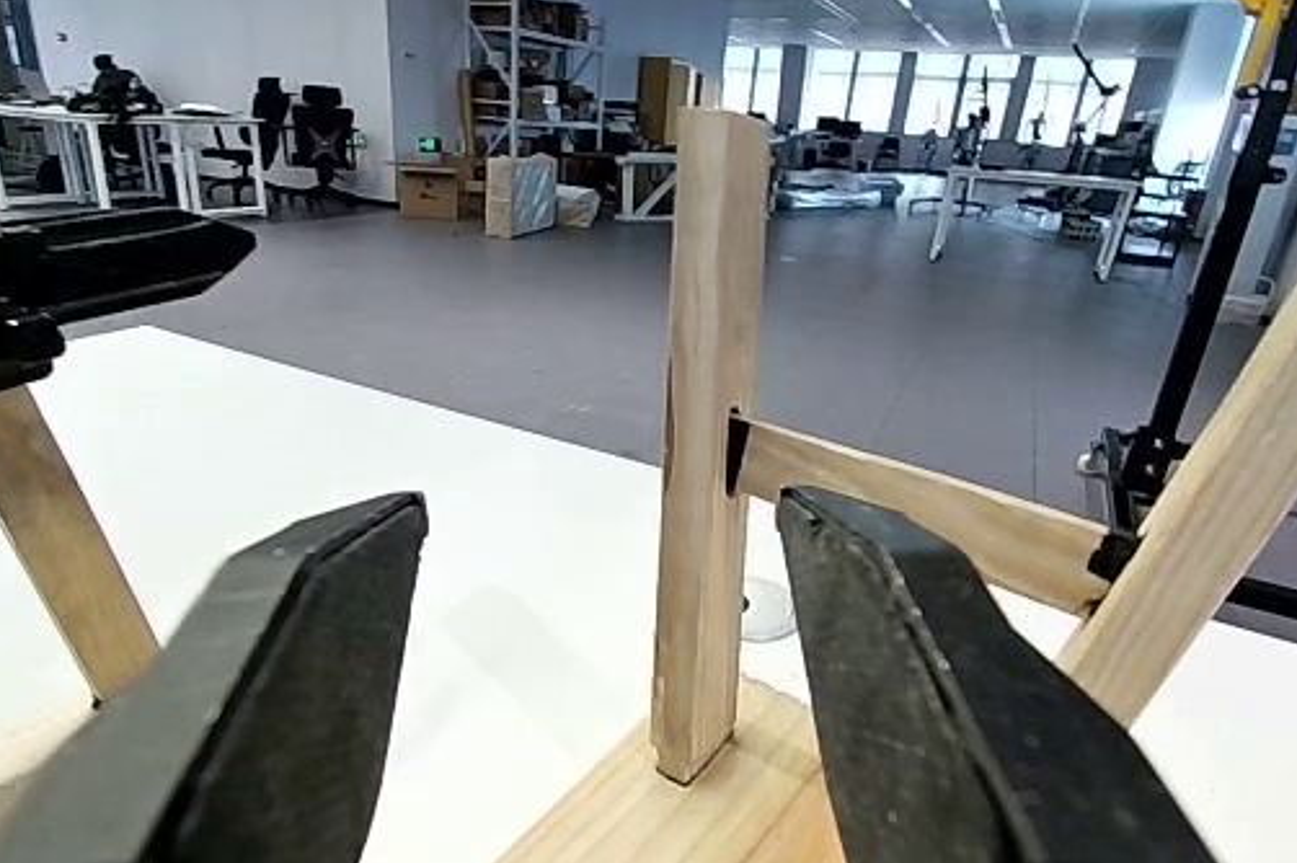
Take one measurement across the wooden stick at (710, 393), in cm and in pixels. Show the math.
Actual span: about 21.6 cm
Edges: (689, 782), (726, 111)
Apparent span = sqrt((726 - 689)^2 + (782 - 111)^2) = 672 px
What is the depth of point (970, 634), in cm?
6.5
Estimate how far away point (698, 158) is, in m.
0.22
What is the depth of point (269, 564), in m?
0.07
